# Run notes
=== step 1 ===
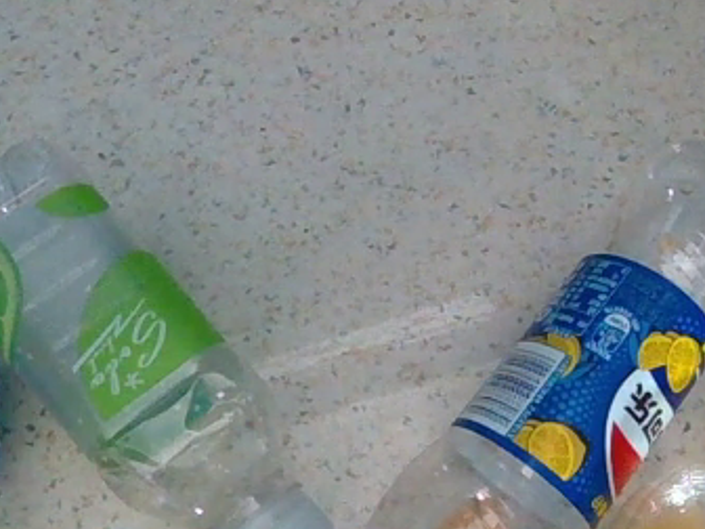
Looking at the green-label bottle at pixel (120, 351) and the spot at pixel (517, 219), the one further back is the spot at pixel (517, 219).
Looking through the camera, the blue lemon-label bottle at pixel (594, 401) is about 24.0 centimeters away.
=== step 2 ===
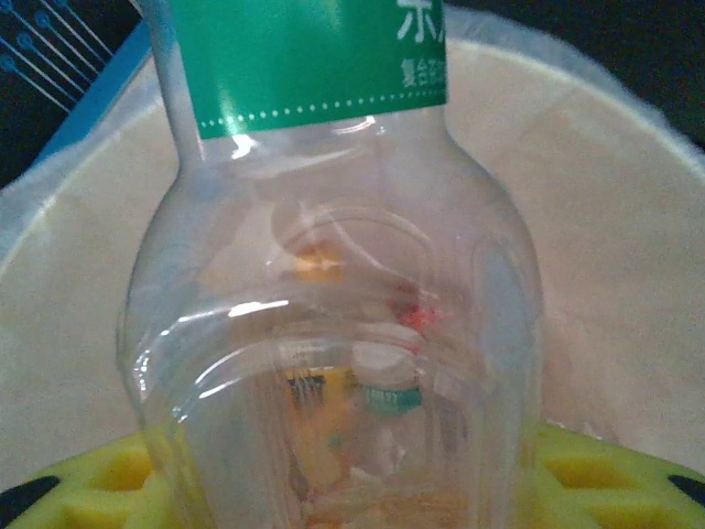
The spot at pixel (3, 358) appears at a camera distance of 15.8 centimeters.
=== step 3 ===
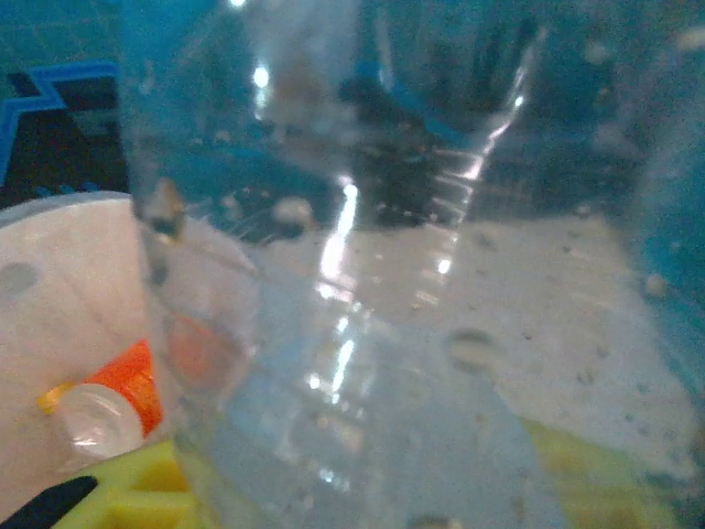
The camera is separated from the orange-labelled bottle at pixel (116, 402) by 27.1 centimeters.
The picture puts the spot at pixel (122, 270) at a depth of 36.5 centimeters.
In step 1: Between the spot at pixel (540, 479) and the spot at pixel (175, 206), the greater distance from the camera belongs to the spot at pixel (175, 206).
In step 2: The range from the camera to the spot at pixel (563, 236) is 20.1 centimeters.
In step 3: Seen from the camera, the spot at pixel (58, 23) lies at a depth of 43.9 centimeters.
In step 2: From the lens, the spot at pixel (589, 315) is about 21.0 centimeters away.
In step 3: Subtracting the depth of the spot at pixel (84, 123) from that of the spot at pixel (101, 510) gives -47.5 centimeters.
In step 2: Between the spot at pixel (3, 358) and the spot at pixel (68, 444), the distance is 4.2 centimeters.
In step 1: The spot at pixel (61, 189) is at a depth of 27.4 centimeters.
